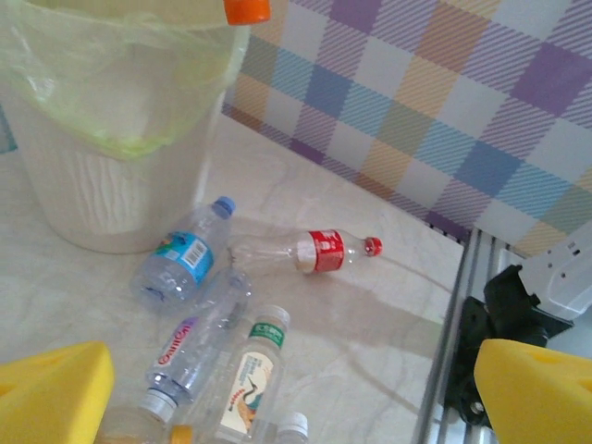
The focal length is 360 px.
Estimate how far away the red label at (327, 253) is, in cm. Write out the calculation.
True span ≈ 5.7 cm
Endpoints: (325, 230), (330, 270)
Span in pixels = √((330 - 325)² + (270 - 230)²) = 40 px
Distance = focal length · true span / span in pixels = 360 · 5.7 / 40 = 51.3 cm
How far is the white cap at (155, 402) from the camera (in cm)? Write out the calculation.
True span ≈ 3.0 cm
Endpoints: (145, 395), (172, 413)
Span in pixels = √((172 - 145)² + (413 - 395)²) = 32 px
Distance = focal length · true span / span in pixels = 360 · 3.0 / 32 = 33.8 cm
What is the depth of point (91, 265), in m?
0.46
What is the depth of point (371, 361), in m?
0.46
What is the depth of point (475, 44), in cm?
59.5
